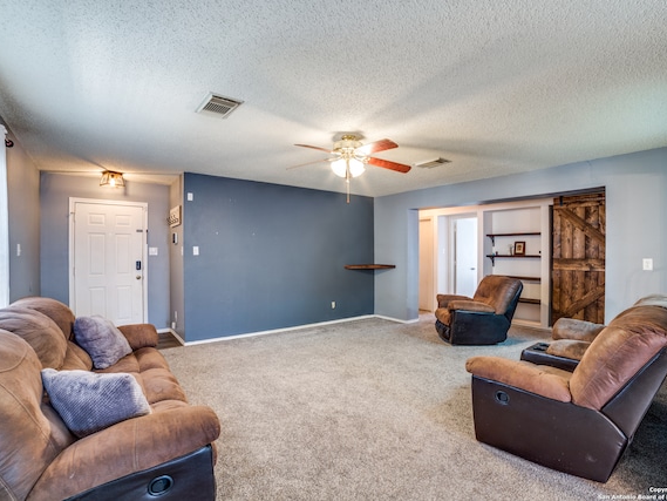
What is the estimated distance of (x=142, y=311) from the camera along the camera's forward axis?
5310 mm

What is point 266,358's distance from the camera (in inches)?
162

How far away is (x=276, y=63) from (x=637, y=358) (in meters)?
2.40

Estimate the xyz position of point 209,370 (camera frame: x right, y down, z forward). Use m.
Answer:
(-1.32, 1.26, 3.67)

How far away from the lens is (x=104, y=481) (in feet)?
3.79

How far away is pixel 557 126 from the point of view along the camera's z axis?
3.04 meters

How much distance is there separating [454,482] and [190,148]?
3568 mm

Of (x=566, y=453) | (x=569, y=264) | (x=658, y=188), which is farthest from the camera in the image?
(x=569, y=264)

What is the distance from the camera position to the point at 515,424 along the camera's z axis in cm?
211

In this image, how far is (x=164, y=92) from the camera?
91.6 inches

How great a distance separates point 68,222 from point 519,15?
557 cm

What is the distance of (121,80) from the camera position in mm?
2147

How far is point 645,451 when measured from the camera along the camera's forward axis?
7.32ft

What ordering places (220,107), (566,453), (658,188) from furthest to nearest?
(658,188) > (220,107) > (566,453)

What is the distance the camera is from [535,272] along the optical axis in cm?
618

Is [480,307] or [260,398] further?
[480,307]

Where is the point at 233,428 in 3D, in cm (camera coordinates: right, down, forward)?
(-71, 126, 246)

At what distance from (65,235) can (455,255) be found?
272 inches

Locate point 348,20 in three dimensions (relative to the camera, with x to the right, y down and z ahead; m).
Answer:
(0.07, -1.08, 1.64)

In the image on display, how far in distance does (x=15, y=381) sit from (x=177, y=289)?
3.97m

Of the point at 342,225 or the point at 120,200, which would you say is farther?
the point at 342,225

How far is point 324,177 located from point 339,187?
777 millimetres

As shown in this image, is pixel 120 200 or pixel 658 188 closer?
pixel 658 188
